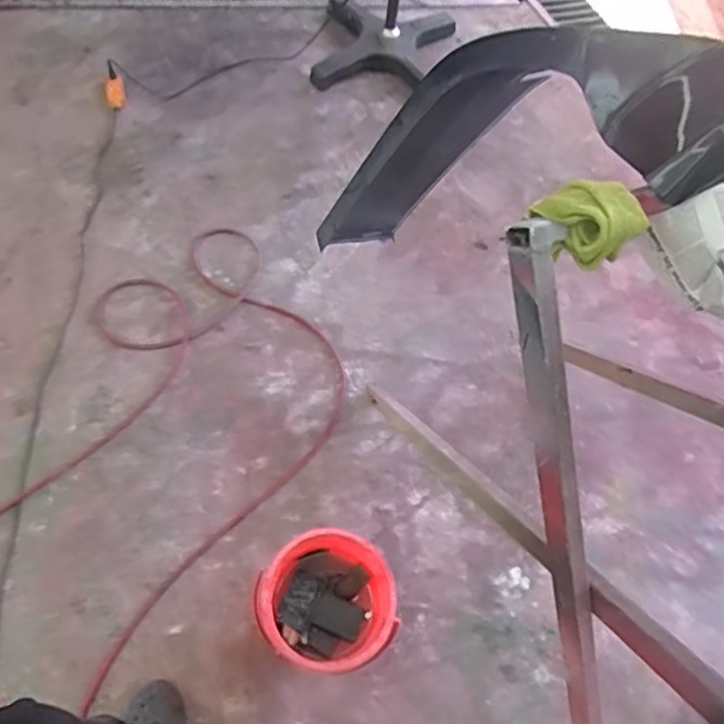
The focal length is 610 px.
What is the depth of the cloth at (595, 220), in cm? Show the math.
Edges: (552, 256), (640, 204)
True size ≈ 11.0 cm
Size in the image = √((640 - 552)² + (256 - 204)²) = 102 px
Distance from the camera = focal length · true size / size in the image = 610 · 11.0 / 102 = 65.8 cm
